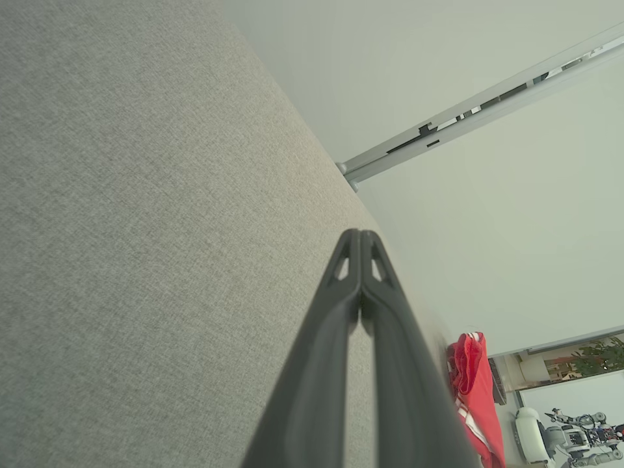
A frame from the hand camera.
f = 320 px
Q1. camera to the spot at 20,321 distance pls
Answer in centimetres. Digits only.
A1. 14.7

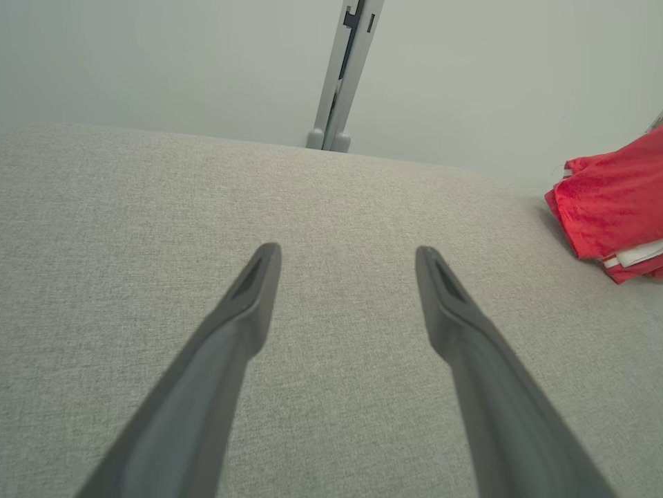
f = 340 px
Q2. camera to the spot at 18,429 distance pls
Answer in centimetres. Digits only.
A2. 15.9

